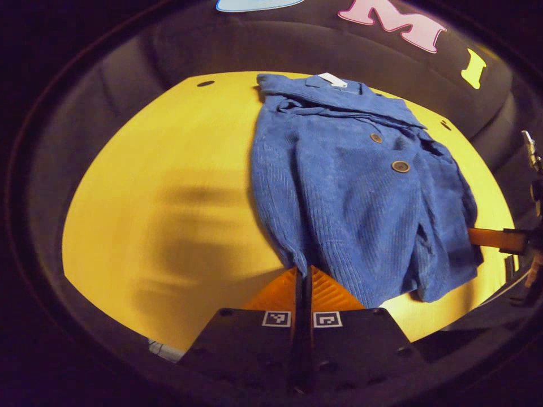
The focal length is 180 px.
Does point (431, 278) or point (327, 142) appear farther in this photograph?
point (327, 142)

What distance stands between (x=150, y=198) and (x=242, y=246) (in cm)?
13.2

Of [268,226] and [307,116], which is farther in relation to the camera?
[307,116]

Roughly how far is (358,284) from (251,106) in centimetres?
33.0

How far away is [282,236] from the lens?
146 mm

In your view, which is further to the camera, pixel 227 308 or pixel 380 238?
pixel 380 238

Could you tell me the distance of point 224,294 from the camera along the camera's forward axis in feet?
0.431

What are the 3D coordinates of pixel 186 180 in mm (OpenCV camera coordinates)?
(-99, -30, 192)

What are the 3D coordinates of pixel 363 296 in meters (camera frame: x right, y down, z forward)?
(0.067, 0.080, 0.106)

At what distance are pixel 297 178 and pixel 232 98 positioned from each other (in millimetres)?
278

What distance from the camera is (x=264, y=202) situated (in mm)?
161

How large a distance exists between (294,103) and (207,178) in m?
0.196

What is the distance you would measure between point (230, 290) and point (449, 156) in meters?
0.384

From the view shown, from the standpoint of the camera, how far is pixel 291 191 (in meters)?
0.168

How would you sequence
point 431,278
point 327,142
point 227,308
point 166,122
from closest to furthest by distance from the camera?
point 227,308 < point 431,278 < point 327,142 < point 166,122

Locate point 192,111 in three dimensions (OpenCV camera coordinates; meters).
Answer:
(-0.161, -0.200, 0.284)

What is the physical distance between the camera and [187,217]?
16.8cm

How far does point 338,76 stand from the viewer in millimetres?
409

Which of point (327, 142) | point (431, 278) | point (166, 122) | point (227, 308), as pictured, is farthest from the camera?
point (166, 122)

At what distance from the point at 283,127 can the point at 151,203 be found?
200 millimetres

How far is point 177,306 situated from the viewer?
0.406 ft

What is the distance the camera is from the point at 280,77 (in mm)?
280

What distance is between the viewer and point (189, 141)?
231 mm
